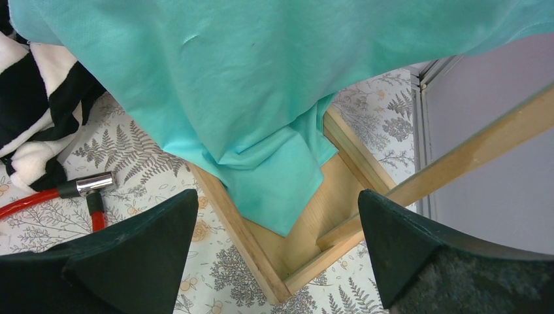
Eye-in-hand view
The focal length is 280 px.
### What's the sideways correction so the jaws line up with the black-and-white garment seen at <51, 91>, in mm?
left 268 millimetres

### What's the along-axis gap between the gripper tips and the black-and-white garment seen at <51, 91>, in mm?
191 millimetres

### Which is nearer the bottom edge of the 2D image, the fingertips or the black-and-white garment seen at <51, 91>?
the fingertips

